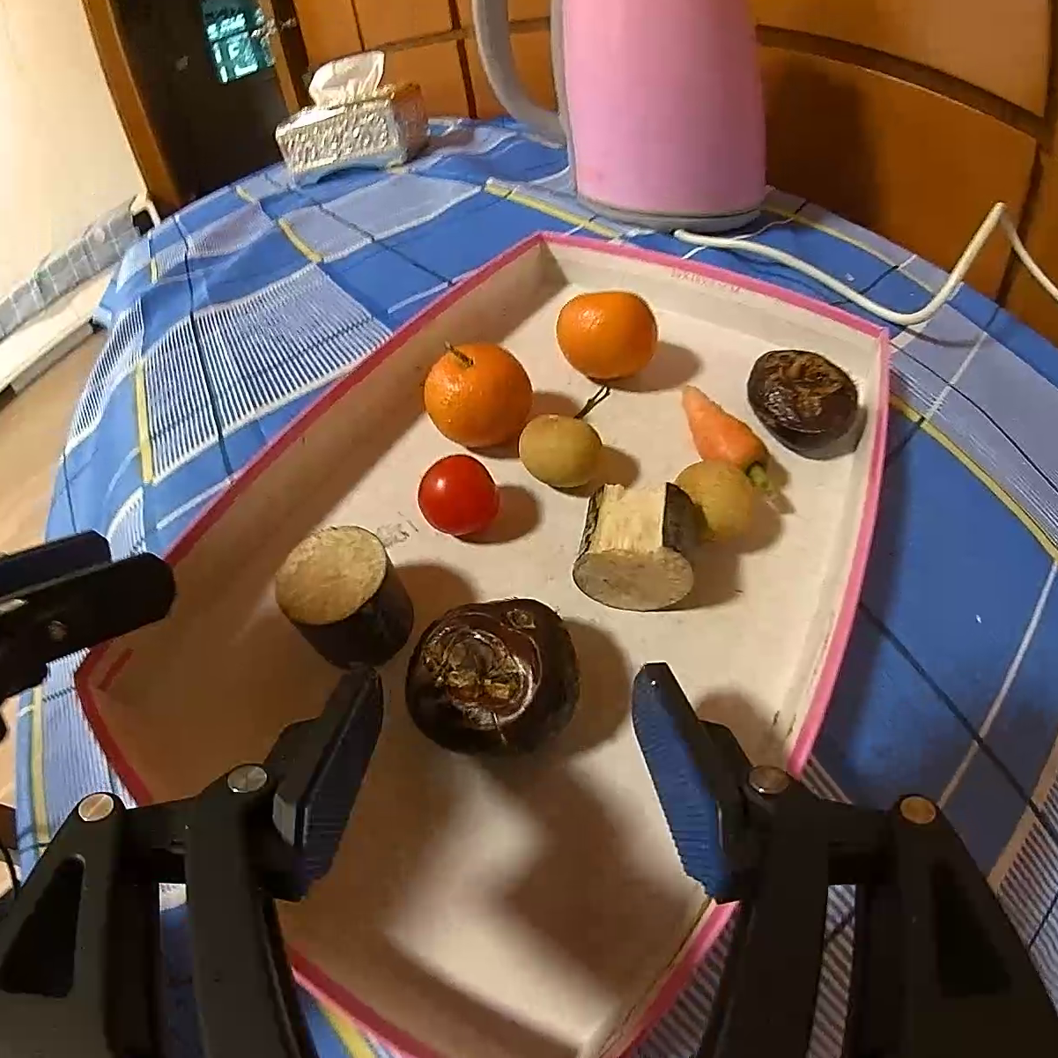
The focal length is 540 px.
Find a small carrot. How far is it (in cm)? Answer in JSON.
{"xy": [721, 429], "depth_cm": 17.6}
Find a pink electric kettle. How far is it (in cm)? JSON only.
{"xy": [660, 72], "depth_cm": 23.2}
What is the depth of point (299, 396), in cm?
25.3
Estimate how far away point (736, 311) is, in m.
0.229
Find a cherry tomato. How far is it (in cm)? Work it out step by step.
Position in the image: (459, 495)
Endpoints: (430, 468), (486, 524)
Span in pixels = √((486 - 430)² + (524 - 468)²) = 79 px
True span ≈ 2.5 cm
Depth = focal length · true span / span in pixels = 540 · 2.5 / 79 = 17.1 cm
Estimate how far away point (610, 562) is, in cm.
14.3
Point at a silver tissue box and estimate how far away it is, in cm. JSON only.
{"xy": [353, 125], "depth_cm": 50.2}
